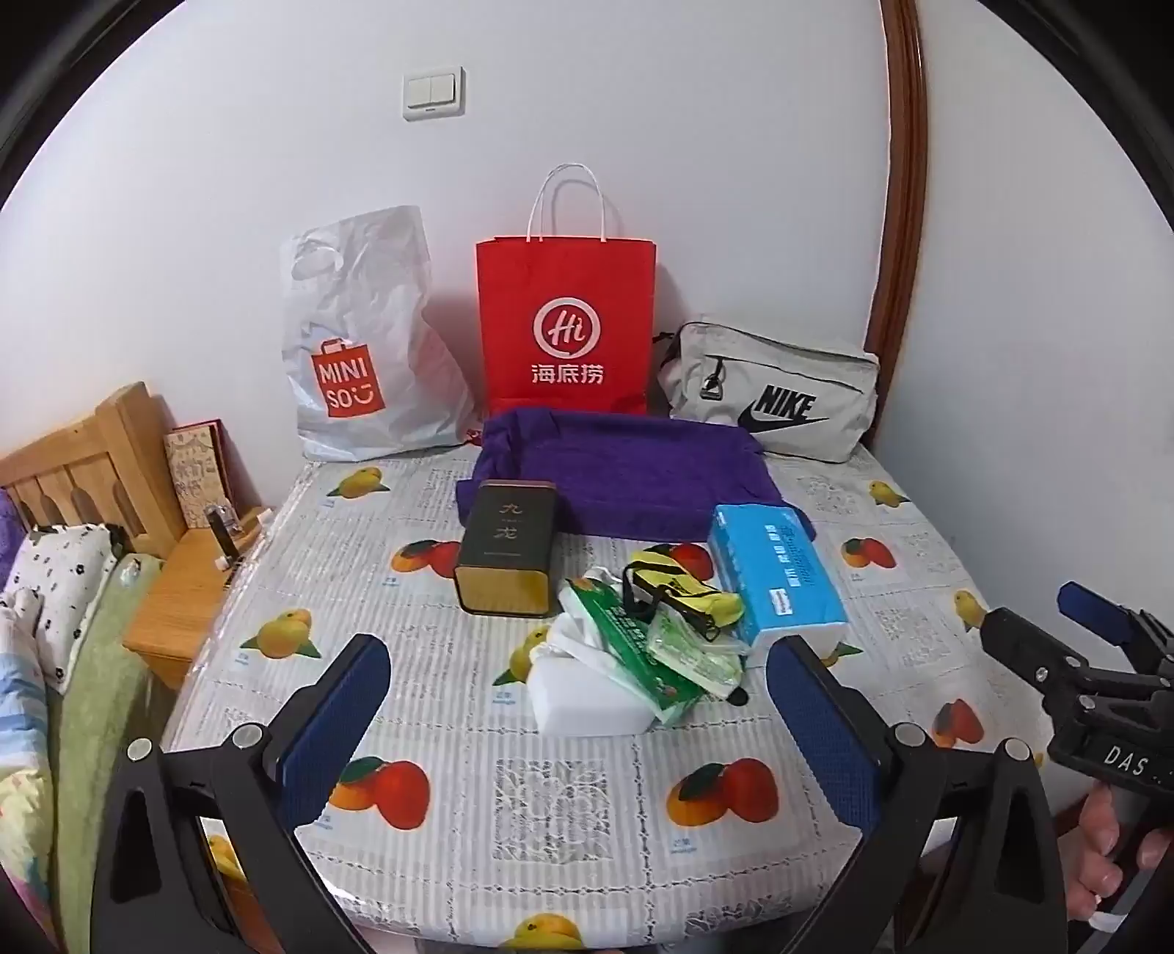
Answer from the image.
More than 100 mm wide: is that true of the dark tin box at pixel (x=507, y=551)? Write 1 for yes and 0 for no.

0

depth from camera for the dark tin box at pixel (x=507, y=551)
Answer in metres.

It's about 0.362 m away.

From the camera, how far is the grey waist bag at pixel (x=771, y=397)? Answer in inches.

Around 23.1 in.

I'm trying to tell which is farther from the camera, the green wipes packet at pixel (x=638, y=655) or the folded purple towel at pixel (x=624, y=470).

The folded purple towel.

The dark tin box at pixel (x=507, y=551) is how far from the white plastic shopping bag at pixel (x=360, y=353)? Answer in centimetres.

Close to 30.3 cm.

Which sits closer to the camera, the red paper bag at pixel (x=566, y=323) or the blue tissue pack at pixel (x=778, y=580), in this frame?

The blue tissue pack.

